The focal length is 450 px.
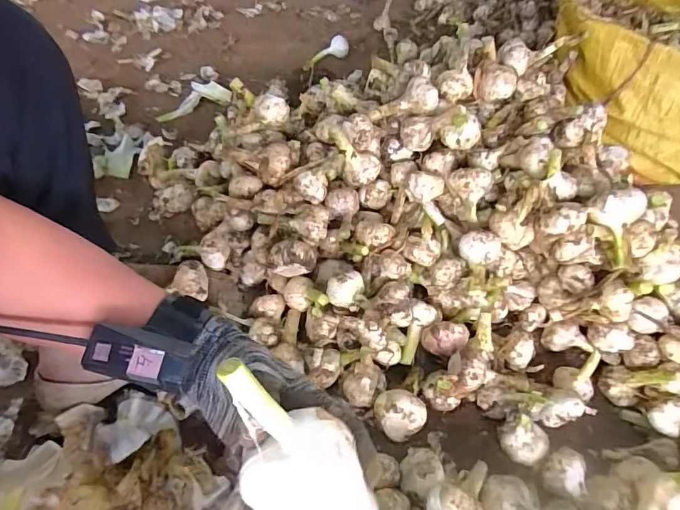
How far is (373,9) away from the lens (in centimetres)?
131.0

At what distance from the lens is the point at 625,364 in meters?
0.632

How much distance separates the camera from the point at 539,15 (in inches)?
48.15

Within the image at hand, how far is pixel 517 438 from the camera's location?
55.9 cm

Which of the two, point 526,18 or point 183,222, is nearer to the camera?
point 183,222

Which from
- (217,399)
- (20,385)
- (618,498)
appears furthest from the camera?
(20,385)

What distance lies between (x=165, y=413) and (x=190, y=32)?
1.109 metres

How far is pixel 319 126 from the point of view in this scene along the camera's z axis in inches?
27.69

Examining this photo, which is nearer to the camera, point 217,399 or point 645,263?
point 217,399

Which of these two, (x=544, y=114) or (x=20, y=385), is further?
(x=544, y=114)

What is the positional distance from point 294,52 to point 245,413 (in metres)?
1.100

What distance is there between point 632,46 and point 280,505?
0.898 m

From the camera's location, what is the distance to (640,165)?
88.6cm

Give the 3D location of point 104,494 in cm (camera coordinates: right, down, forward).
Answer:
(-25.4, 25.8, 46.7)

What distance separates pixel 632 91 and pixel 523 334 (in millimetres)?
504

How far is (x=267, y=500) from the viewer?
0.249m

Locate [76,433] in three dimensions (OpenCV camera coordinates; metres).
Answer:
(-0.303, 0.206, 0.497)

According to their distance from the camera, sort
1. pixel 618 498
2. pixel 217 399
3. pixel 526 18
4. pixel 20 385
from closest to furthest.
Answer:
pixel 217 399 → pixel 618 498 → pixel 20 385 → pixel 526 18

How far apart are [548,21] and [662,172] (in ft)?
1.835

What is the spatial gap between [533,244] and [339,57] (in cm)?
77.9

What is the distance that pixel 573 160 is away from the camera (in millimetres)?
634

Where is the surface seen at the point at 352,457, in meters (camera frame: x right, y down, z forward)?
(0.007, 0.116, 0.259)

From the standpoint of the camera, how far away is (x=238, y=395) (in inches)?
9.12
